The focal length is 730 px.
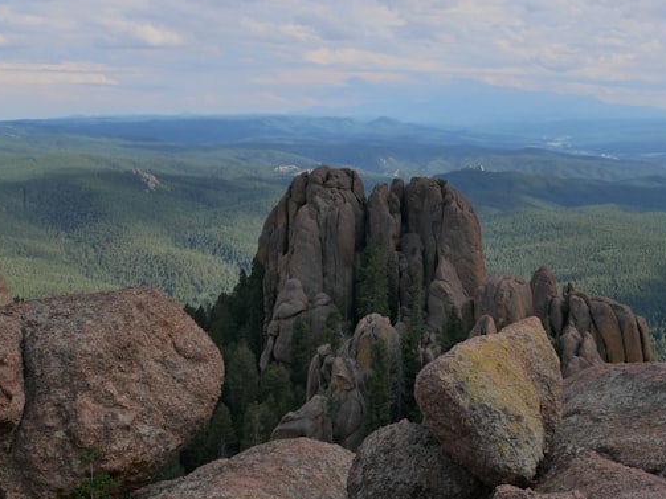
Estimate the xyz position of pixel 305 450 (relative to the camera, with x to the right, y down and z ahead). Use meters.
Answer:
(-0.69, 5.26, 20.18)

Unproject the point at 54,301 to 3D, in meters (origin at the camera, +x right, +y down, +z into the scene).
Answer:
(-6.65, 1.18, 18.20)

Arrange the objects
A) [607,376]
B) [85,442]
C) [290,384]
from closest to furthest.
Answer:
[85,442] → [607,376] → [290,384]

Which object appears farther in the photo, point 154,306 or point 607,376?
point 607,376

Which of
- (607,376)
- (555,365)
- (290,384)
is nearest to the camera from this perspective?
(555,365)

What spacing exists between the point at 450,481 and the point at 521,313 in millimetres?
61664

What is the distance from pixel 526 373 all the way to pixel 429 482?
12.6 feet

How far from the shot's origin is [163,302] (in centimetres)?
1842

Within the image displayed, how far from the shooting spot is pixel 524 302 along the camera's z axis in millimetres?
78906

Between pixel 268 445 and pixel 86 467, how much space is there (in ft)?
19.1

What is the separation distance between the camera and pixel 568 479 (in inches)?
694

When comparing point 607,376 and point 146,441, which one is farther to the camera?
point 607,376

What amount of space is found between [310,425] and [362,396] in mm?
9786

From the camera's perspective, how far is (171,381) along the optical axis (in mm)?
17336

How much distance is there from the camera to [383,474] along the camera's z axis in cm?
1797

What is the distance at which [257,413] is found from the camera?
220 feet

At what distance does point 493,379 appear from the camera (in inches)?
686

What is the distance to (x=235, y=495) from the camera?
15.7 metres

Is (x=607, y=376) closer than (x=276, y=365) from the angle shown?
Yes

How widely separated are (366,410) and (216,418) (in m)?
14.0

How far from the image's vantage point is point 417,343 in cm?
7638

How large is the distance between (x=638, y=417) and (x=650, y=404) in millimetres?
920

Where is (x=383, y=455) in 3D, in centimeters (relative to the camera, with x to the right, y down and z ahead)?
(126, 494, 1837)
